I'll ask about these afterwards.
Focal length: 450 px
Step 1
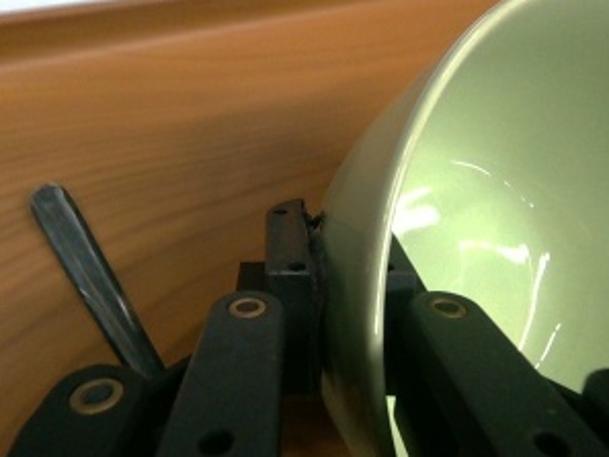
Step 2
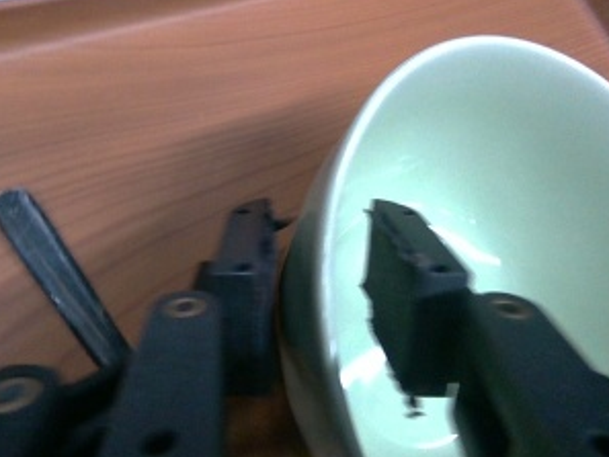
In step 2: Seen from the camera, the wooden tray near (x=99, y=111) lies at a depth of 12.4 centimetres.
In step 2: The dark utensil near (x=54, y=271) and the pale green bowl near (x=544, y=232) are 15.8 centimetres apart.
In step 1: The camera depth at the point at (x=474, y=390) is 5.6 centimetres.
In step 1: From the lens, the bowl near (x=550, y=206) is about 17.2 centimetres away.
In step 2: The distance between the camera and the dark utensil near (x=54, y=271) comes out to 10.8 centimetres.
